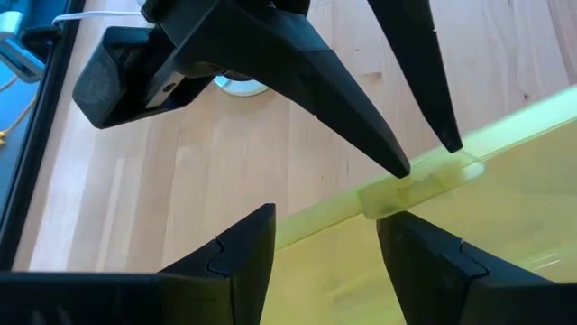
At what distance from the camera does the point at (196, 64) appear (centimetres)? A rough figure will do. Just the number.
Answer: 9
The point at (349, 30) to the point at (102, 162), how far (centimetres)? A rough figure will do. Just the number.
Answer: 35
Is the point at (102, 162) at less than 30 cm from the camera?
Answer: No
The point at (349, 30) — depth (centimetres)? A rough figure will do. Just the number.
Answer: 31
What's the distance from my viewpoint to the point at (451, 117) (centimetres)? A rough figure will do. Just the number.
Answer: 9
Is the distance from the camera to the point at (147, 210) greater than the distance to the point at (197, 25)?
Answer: Yes
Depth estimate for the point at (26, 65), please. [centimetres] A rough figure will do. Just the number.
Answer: 122
